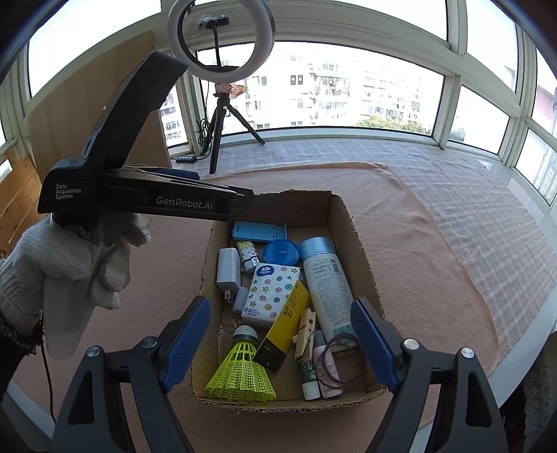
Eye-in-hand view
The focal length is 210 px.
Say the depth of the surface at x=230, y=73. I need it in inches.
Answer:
13.2 in
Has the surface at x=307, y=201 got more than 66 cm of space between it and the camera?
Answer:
no
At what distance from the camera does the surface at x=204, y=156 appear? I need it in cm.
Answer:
54.8 cm
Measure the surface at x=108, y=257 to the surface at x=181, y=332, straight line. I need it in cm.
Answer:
9.2 cm
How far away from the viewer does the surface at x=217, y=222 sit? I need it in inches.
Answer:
10.6 in
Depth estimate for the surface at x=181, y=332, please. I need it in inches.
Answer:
3.1 in
